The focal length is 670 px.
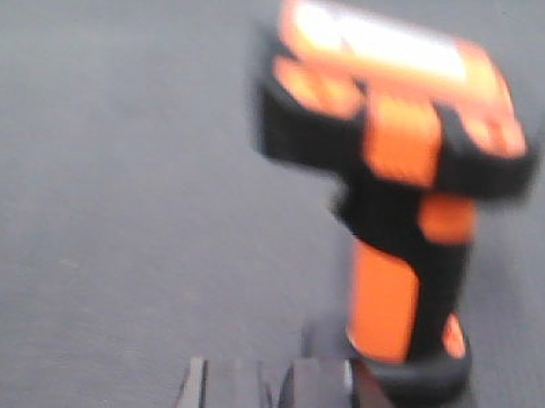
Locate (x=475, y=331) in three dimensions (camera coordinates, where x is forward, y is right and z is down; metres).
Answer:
(0.354, 0.108, 0.069)

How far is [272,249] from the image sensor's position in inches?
16.32

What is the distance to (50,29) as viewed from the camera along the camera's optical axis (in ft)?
2.332

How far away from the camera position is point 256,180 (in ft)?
1.552

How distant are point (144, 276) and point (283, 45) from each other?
220 millimetres

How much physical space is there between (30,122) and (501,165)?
44.4 cm

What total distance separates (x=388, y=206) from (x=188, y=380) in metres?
0.155

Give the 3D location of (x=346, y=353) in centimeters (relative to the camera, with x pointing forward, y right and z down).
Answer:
(32.1, 3.6, 7.3)

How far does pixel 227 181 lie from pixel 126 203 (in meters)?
0.072

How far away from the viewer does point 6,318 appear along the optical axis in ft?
1.264

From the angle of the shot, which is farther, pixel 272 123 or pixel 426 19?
pixel 426 19

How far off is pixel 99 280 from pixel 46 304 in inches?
1.30

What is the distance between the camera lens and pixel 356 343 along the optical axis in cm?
31.5

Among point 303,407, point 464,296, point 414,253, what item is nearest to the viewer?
point 303,407

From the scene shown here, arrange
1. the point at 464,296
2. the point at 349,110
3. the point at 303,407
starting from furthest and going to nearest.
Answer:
1. the point at 464,296
2. the point at 349,110
3. the point at 303,407

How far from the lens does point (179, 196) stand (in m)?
0.464

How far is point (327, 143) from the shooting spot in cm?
21.5

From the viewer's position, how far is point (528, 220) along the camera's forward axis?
420 mm

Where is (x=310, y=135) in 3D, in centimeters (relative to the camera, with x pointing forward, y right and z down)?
(21.3, 1.2, -2.2)

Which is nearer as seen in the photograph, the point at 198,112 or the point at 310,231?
the point at 310,231

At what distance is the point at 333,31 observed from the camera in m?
0.235

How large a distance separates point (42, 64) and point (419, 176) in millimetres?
518

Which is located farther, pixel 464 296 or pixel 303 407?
pixel 464 296
